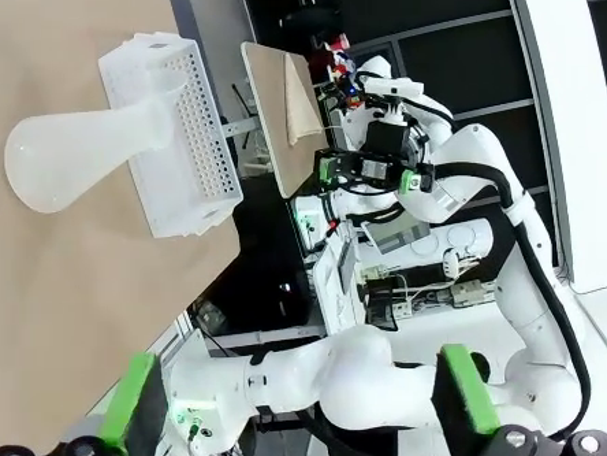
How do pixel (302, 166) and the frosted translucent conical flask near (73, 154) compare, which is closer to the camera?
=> The frosted translucent conical flask near (73, 154)
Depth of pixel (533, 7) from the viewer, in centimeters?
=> Roughly 393.8 cm
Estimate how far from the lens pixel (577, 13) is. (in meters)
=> Roughly 3.832 m
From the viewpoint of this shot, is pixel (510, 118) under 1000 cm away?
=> Yes
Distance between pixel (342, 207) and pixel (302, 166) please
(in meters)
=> Roughly 0.335 m
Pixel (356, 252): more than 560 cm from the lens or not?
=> No
